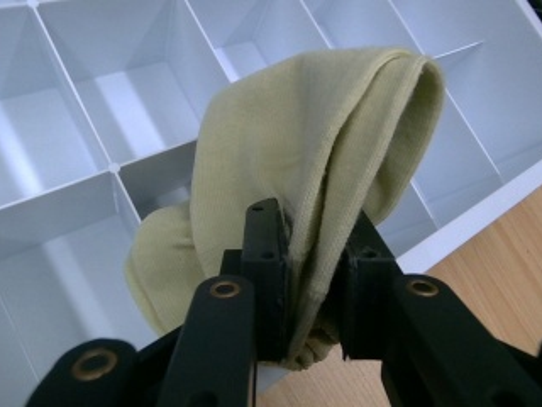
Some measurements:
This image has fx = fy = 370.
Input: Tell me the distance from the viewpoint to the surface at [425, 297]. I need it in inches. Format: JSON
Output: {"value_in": 2.5}
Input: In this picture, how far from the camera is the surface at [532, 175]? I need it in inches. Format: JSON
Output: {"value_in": 6.4}
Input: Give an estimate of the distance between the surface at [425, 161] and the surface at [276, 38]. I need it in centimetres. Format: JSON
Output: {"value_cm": 11.8}
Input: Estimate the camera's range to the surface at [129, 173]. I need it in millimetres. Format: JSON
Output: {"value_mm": 140}
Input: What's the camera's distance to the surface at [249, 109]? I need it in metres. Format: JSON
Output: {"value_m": 0.106}
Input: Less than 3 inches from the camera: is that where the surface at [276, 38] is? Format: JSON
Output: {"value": false}
